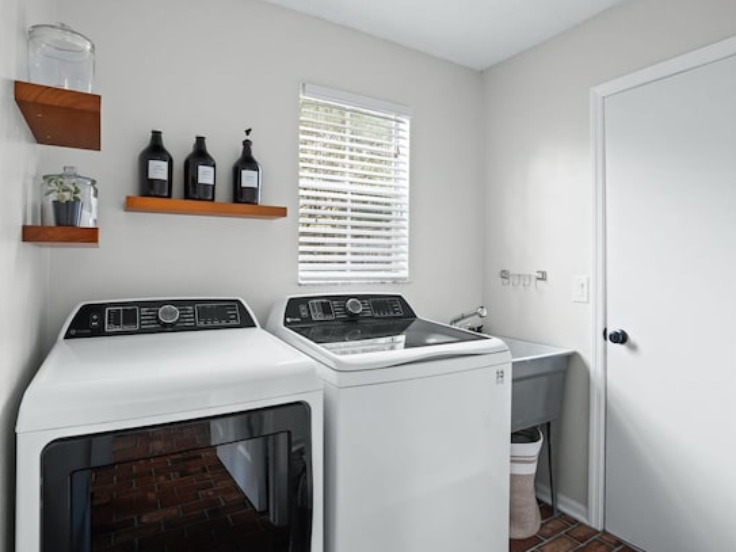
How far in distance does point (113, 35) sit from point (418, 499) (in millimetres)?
2067

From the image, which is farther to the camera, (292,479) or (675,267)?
(675,267)

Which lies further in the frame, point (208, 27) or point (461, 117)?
point (461, 117)

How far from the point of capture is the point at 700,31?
6.19ft

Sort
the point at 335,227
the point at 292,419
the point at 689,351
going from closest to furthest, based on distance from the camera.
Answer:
1. the point at 292,419
2. the point at 689,351
3. the point at 335,227

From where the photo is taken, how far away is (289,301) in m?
2.11

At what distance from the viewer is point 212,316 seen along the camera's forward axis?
1.91 metres

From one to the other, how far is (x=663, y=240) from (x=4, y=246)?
89.7 inches

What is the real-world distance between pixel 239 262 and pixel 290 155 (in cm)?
57

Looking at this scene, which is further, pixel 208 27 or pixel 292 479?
pixel 208 27

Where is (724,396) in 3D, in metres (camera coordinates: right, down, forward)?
(1.38, 0.47, 1.84)

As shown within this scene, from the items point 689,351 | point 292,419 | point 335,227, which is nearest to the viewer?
point 292,419

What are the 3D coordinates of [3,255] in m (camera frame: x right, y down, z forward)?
(-0.78, -0.04, 0.99)

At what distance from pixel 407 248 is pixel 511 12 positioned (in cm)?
125

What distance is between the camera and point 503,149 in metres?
2.77

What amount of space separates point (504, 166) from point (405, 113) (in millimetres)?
666

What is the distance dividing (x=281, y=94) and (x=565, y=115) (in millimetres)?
1426

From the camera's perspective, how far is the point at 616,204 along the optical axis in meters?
2.19

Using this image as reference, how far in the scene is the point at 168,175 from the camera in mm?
1873

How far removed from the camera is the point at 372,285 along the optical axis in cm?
253

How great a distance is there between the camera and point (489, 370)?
169 centimetres

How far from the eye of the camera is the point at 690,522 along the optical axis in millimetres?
1933

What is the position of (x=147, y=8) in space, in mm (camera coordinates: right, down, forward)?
(-902, -1090, 1909)
